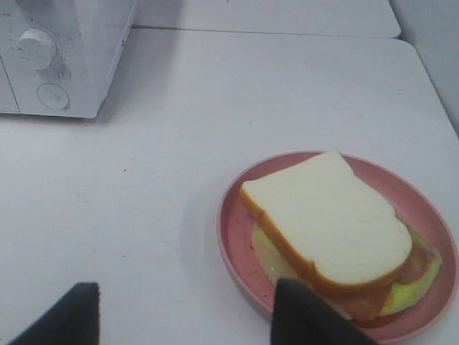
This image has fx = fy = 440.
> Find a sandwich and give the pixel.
328,227
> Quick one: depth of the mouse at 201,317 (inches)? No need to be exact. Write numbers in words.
not found
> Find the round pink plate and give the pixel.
235,227
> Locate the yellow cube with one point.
not in the image
